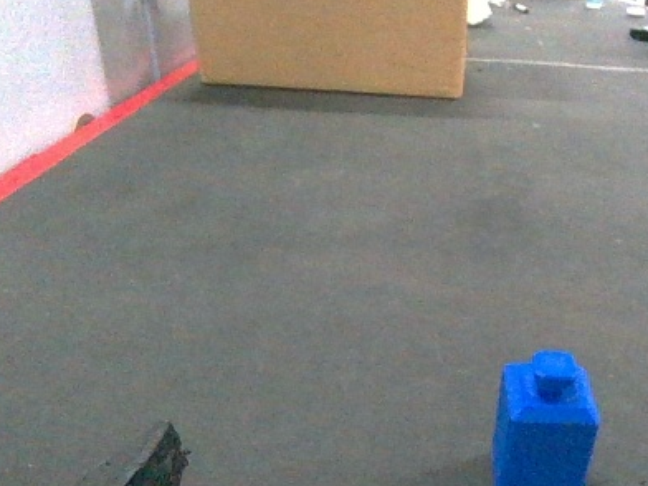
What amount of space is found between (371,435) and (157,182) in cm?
50.4

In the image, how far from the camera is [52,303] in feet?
1.89

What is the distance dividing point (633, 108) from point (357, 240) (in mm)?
707

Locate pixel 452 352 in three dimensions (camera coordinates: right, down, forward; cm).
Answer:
(9.4, 8.1, 48.3)

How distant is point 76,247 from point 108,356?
199 millimetres

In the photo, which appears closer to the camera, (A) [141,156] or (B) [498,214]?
(B) [498,214]

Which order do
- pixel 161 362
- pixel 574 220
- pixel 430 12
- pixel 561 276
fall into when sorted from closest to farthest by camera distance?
pixel 161 362, pixel 561 276, pixel 574 220, pixel 430 12

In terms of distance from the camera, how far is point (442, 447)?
39.5 cm

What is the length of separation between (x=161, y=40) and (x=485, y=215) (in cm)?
82.0

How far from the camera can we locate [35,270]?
63.1 cm

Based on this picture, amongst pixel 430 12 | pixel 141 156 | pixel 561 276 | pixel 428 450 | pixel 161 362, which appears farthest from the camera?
pixel 430 12

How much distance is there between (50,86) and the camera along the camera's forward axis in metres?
0.96

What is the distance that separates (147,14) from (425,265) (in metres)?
0.85

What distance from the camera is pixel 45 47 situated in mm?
954

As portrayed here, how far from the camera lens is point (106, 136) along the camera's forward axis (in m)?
0.98

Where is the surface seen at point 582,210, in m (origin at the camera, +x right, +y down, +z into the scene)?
(0.288, -0.037, 0.722)

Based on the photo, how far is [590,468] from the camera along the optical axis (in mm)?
369

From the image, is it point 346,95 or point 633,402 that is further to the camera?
point 346,95

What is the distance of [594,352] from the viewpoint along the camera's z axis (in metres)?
0.47

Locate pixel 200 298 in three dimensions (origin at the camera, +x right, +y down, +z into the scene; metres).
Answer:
(-0.100, 0.047, 0.573)

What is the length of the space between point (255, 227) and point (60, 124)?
426 millimetres

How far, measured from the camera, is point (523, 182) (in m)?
0.80

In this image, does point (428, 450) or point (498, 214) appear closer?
point (428, 450)
